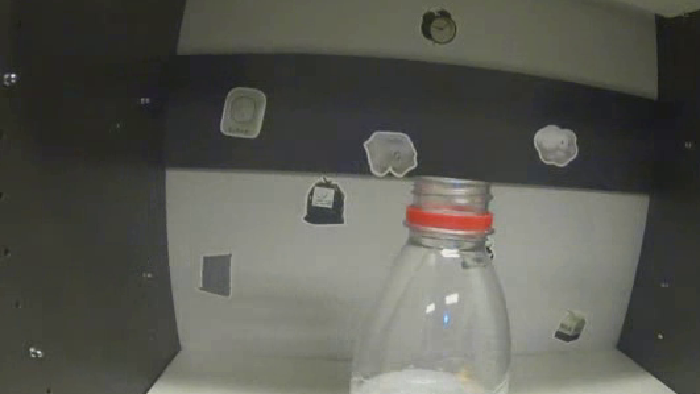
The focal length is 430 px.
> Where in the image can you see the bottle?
<430, 372>
